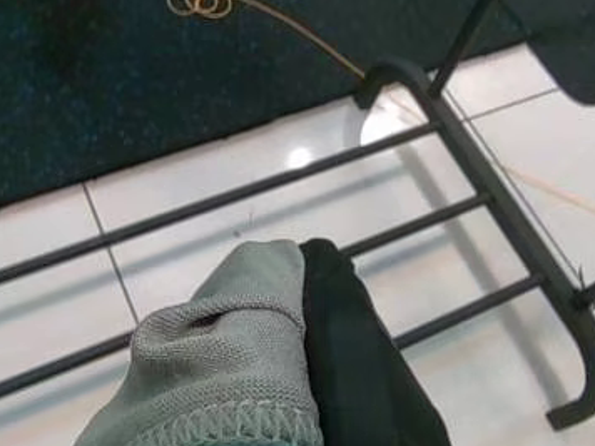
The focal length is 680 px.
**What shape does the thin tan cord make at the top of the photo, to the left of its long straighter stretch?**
Small loops or coils

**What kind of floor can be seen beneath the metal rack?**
The floor is made of shiny white tiles with dark grout lines.

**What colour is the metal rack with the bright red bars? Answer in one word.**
Black

**The spot at 537,69 — depth?**
approx. 104.8 cm

**Ranking the spot at 315,70 and the spot at 396,366 by distance from the camera, which comes out farther?**
the spot at 315,70

**What depth does the camera see the spot seen at 206,440 at?**
approx. 6.8 cm

